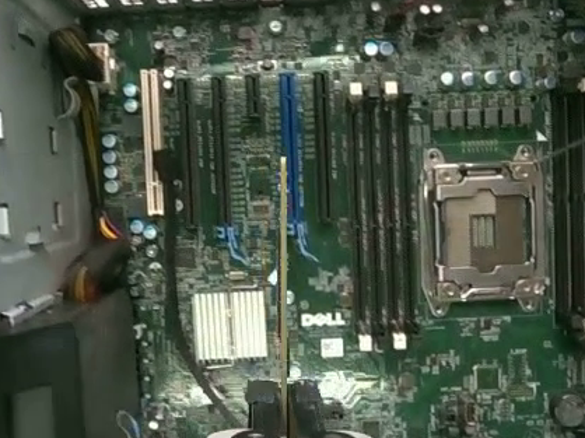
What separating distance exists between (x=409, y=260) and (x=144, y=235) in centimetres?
16.2

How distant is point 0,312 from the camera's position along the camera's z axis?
0.677 feet

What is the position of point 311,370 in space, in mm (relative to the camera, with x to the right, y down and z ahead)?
(11, 94, 345)

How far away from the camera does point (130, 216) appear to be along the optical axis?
1.084 feet

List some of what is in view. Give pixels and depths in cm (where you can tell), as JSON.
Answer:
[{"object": "ram", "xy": [284, 277]}, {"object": "motherboard", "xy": [477, 389], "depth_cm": 35.3}]

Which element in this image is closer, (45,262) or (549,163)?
(45,262)

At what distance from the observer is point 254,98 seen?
12.84 inches

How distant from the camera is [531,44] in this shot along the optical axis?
0.35m

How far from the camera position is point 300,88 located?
338 mm

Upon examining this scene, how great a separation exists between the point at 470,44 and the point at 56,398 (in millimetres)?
300

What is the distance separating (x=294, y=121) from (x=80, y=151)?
128 mm

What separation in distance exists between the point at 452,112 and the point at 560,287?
12.7 centimetres

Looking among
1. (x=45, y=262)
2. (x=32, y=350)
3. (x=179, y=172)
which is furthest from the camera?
(x=179, y=172)

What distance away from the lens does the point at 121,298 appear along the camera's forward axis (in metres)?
0.29

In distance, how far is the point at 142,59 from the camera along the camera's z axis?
331 millimetres

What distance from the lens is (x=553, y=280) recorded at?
1.159ft

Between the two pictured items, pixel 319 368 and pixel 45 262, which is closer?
pixel 45 262

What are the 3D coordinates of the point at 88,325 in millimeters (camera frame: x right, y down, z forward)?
(-91, 47, 239)
